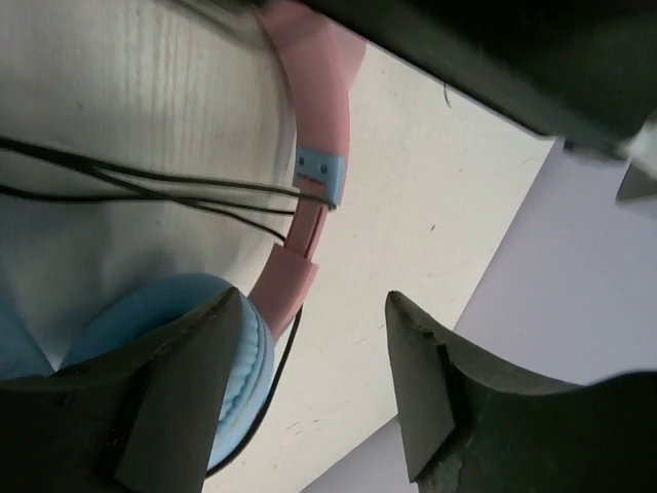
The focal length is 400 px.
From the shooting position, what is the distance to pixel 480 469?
6.5 centimetres

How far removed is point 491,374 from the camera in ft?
0.236

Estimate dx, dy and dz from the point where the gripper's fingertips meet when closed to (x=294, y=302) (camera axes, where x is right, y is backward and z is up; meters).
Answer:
(-0.010, -0.045, -0.007)

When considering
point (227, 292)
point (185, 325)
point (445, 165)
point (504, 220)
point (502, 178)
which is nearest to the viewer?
point (185, 325)

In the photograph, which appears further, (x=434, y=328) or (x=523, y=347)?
(x=523, y=347)

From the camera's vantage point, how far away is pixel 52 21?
0.111 meters

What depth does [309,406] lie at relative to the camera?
0.389 meters

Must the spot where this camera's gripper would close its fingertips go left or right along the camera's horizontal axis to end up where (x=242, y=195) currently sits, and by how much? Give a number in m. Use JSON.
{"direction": "left", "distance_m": 0.035}

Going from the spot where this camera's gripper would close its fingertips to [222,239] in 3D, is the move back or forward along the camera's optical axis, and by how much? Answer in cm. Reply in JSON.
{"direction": "forward", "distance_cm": 4.9}

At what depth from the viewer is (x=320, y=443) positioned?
47.7 centimetres

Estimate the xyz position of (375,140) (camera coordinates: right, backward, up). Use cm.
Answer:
(2.8, -23.9, 6.7)

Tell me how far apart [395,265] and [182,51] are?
25.3cm

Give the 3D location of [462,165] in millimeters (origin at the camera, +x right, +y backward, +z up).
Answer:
(112, -337, 73)

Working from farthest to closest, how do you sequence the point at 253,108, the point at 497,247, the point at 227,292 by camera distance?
the point at 497,247 → the point at 253,108 → the point at 227,292

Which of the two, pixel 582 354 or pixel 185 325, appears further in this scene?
pixel 582 354

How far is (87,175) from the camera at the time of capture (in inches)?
5.47

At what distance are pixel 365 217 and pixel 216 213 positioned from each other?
120mm

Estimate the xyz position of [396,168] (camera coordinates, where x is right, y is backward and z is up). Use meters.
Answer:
(0.046, -0.272, 0.056)

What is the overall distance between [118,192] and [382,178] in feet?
0.542

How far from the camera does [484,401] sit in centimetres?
5.7

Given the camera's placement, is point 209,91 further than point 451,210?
No

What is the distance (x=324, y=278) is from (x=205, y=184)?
0.422 feet

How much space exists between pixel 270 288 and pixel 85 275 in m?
0.079

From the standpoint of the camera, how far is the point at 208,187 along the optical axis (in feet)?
0.578

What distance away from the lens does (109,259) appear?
0.162 m

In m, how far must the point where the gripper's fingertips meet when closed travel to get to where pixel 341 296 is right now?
0.166

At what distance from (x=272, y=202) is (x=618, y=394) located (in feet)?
0.607
